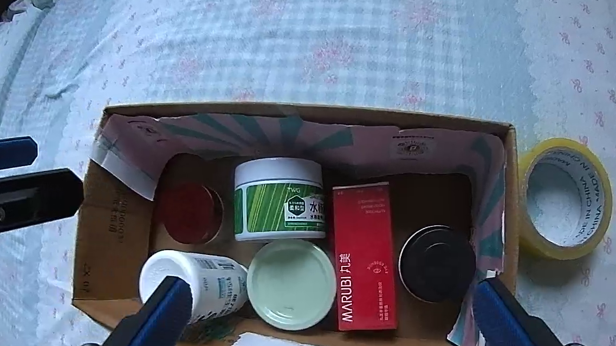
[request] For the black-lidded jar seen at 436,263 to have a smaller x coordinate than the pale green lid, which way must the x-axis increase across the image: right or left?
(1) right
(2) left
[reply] (2)
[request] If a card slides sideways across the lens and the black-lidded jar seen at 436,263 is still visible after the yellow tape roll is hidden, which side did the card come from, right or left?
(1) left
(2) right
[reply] (2)
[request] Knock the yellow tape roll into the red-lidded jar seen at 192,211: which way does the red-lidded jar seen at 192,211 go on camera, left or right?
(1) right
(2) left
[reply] (2)
